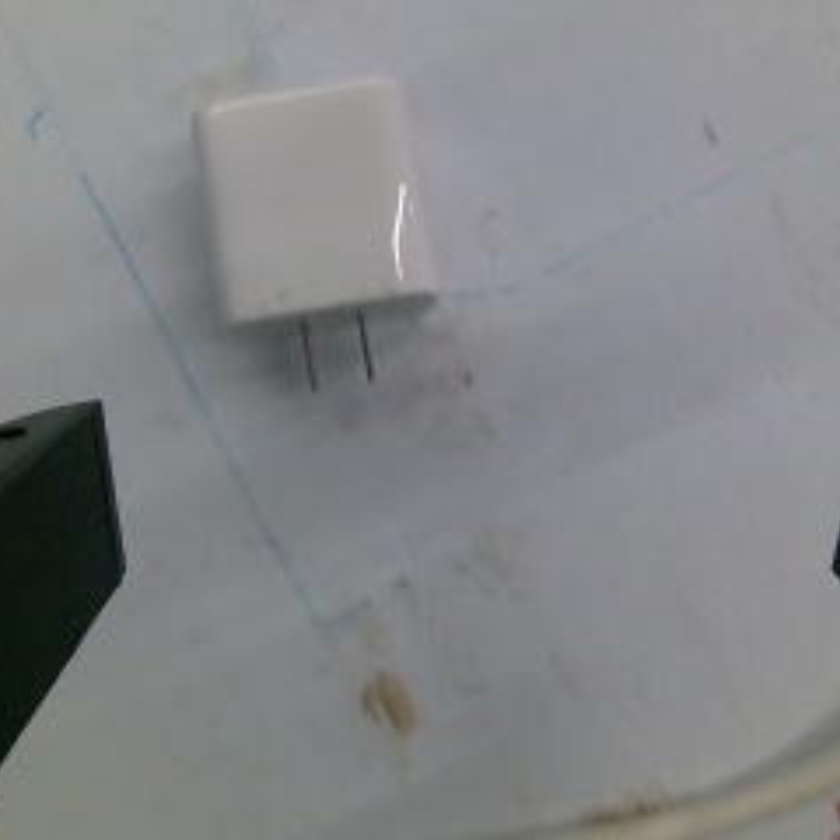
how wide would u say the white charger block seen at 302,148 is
44 millimetres
